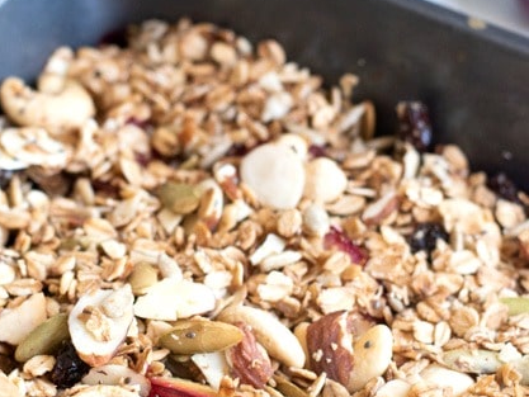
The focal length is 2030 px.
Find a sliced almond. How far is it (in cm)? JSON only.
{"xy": [175, 301], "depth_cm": 40.0}
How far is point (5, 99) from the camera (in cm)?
44.3
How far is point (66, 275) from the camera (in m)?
0.407
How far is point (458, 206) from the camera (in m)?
0.430
